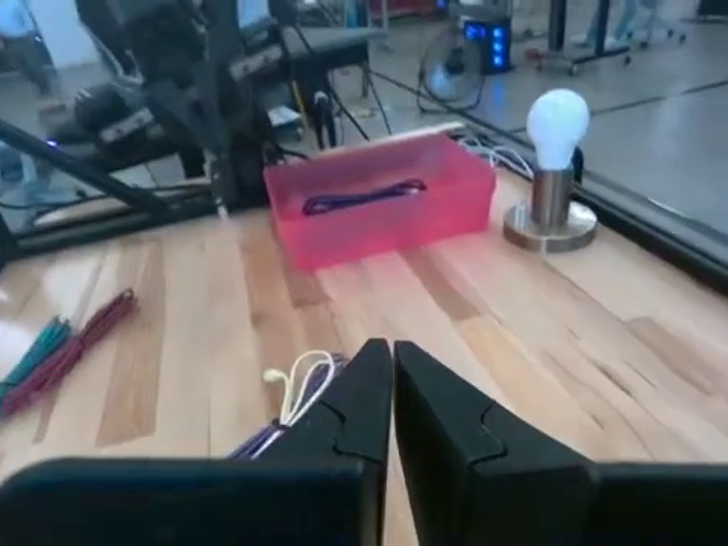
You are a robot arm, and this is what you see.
<question>Need the closer of the spot at (153, 85) and the spot at (687, 173) to the camera.</question>
<answer>the spot at (153, 85)</answer>
<question>i need the depth for the spot at (116, 357)</question>
<answer>roughly 0.449 metres</answer>
<question>What's the camera's distance to the spot at (326, 65)?</question>
<answer>roughly 1.096 metres</answer>
<question>Quick sanity check: the spot at (618, 389) more than 0.21 metres out from the camera? True or false?</question>
<answer>true</answer>
<question>how far is it the spot at (687, 173) to the spot at (153, 85)</question>
<answer>roughly 2.793 metres</answer>
